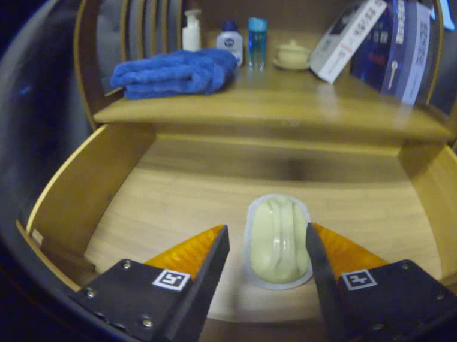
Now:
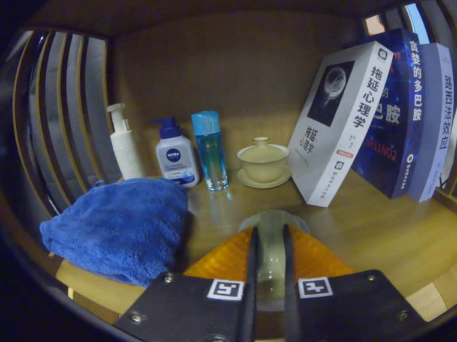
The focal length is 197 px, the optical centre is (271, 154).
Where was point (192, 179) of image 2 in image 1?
[238, 60]
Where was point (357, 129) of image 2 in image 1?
[355, 36]
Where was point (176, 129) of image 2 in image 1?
[234, 27]
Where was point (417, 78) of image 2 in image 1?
[401, 19]
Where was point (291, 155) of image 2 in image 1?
[312, 54]
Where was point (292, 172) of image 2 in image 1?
[311, 62]
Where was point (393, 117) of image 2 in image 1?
[384, 40]
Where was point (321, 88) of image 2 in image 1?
[340, 20]
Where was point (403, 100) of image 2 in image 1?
[390, 29]
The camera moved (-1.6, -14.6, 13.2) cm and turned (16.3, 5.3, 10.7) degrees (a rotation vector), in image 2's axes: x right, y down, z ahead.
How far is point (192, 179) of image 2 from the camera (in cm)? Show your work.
Same point in image 1: (238, 60)
Lens distortion: too large to triangulate
Estimated depth ≈ 31.2 cm
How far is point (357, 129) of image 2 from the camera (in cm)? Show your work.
Same point in image 1: (355, 36)
Lens distortion: too large to triangulate
Estimated depth ≈ 21.2 cm
